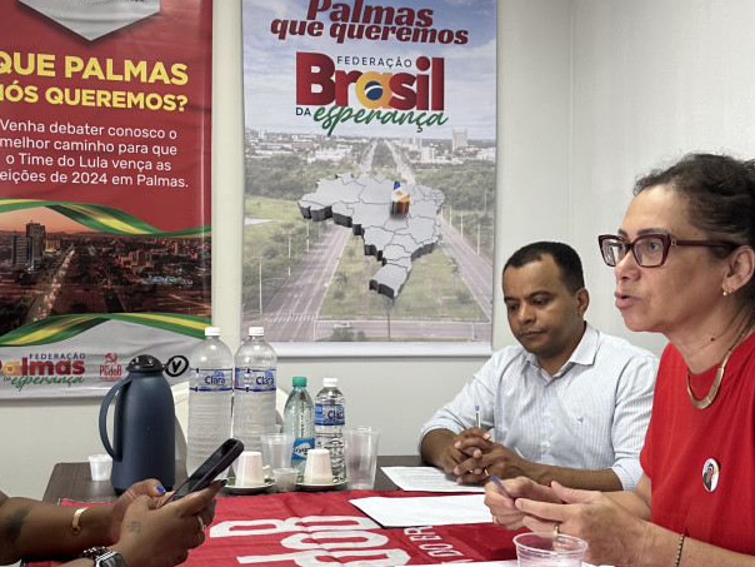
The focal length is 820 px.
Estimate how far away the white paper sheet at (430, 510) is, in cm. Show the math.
Opposite edges: (363, 512), (490, 509)
Real span ≈ 26.7 cm
Span in the image = √((490 - 363)² + (512 - 509)²) = 127 px
Depth = focal length × real span / span in the image = 820 × 26.7 / 127 = 172.4 cm
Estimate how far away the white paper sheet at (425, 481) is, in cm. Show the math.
Opposite edges: (380, 467), (483, 491)
Real span ≈ 26.6 cm
Span in the image = √((483 - 380)² + (491 - 467)²) = 106 px
Depth = focal length × real span / span in the image = 820 × 26.6 / 106 = 205.8 cm
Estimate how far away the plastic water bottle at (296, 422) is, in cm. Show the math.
Opposite edges: (298, 376), (298, 468)
Real span ≈ 24.9 cm
Span in the image = 468 - 376 = 92 px
Depth = focal length × real span / span in the image = 820 × 24.9 / 92 = 221.9 cm
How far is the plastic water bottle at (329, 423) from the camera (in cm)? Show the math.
Opposite edges: (334, 377), (334, 478)
Real span ≈ 25.3 cm
Span in the image = 478 - 377 = 101 px
Depth = focal length × real span / span in the image = 820 × 25.3 / 101 = 205.4 cm
